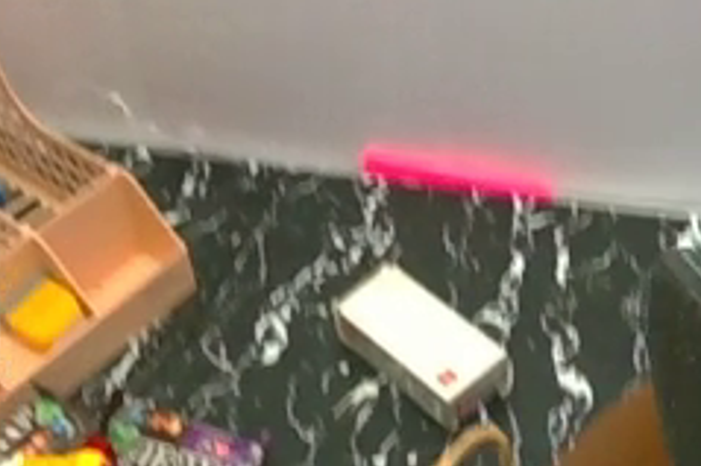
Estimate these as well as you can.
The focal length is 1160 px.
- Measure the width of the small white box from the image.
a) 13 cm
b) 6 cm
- b
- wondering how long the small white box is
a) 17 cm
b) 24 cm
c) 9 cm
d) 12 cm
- d
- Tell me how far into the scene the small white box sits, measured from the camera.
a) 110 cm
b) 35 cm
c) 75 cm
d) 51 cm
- c
